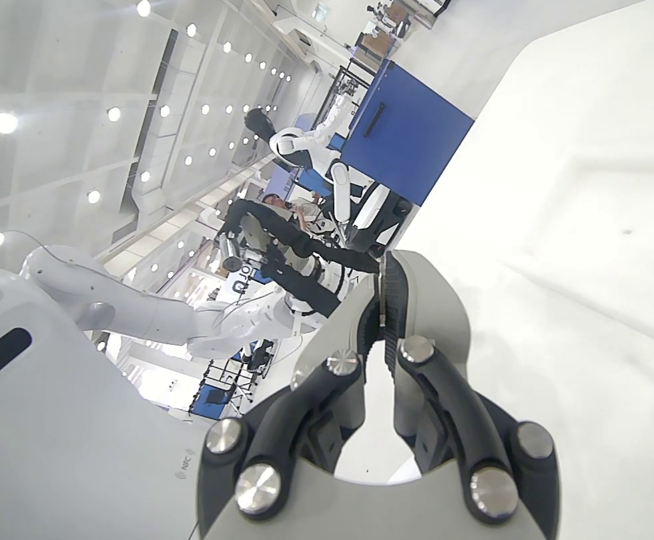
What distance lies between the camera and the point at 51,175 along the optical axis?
376.4 cm

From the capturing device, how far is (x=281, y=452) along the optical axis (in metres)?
0.07

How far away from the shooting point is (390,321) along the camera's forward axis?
112 millimetres

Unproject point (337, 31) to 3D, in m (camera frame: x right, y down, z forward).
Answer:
(0.202, -4.743, 6.288)

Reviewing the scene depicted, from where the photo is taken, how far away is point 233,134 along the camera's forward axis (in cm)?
654.3

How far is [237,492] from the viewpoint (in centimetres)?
5.8

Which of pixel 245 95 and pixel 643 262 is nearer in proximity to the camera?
pixel 643 262

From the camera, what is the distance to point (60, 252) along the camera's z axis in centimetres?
55.9

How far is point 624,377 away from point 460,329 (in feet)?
0.79

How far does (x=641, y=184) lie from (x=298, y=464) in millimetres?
389

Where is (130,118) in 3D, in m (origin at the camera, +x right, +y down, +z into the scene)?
(-2.650, -2.044, 4.507)

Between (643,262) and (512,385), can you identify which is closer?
(643,262)

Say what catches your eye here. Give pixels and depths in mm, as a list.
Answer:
- key [383,299]: 115 mm

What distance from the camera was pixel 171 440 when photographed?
42.5cm

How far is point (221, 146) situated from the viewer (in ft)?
21.46

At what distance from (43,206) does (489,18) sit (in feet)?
17.15

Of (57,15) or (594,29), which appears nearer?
(594,29)

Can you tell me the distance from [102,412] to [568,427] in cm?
49.3
